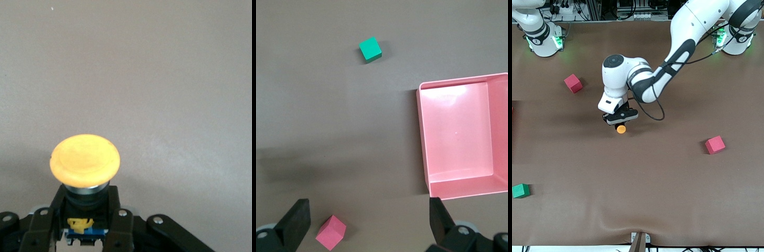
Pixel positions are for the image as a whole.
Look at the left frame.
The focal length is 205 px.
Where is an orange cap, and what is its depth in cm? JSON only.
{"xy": [84, 160], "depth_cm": 10.9}
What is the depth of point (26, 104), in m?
0.23
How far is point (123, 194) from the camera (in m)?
0.23
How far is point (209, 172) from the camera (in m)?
0.25
